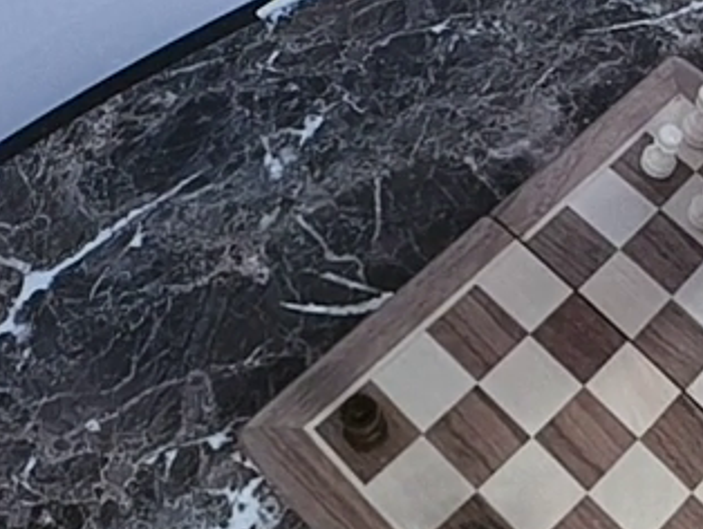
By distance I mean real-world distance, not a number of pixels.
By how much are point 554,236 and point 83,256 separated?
0.228m

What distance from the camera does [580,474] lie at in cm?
27.9

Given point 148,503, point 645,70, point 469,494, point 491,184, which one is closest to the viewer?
point 469,494

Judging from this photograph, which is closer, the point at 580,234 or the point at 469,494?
the point at 469,494

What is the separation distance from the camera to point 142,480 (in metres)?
0.320

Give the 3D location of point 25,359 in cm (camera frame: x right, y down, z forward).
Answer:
(-16.0, 4.5, 35.2)

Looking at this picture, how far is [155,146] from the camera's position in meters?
0.399

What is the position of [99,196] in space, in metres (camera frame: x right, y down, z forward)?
(-0.132, -0.036, 0.389)

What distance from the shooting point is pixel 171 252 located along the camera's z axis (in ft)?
1.211

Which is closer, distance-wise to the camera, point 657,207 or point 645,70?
point 657,207

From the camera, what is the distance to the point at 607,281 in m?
0.312

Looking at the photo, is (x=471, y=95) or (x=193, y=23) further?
(x=193, y=23)

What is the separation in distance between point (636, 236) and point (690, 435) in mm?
90

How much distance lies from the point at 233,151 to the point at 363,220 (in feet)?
0.264

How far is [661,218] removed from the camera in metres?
0.323

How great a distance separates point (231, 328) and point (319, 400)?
0.217 ft

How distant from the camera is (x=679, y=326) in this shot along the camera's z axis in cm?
30.0

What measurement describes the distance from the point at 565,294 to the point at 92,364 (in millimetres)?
217

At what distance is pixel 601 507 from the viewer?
272 mm

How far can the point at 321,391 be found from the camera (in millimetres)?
305

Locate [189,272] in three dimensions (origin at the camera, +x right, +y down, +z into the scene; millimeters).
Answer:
(-78, 3, 363)

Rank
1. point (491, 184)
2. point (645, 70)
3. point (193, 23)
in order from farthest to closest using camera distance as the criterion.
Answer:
point (193, 23) > point (645, 70) > point (491, 184)

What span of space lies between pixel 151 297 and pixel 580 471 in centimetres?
21.1
